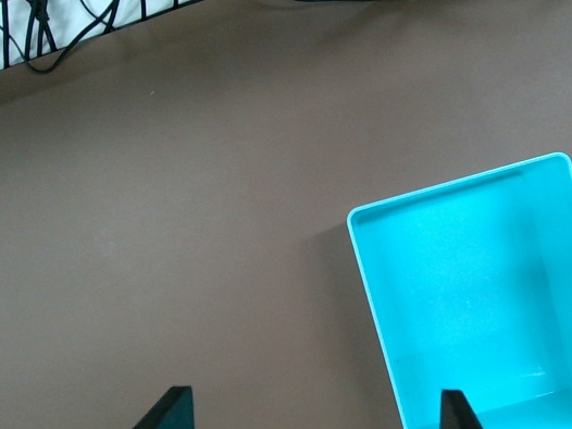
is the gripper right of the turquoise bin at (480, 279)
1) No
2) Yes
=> 1) No
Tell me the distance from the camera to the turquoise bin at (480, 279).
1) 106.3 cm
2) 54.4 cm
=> 2) 54.4 cm
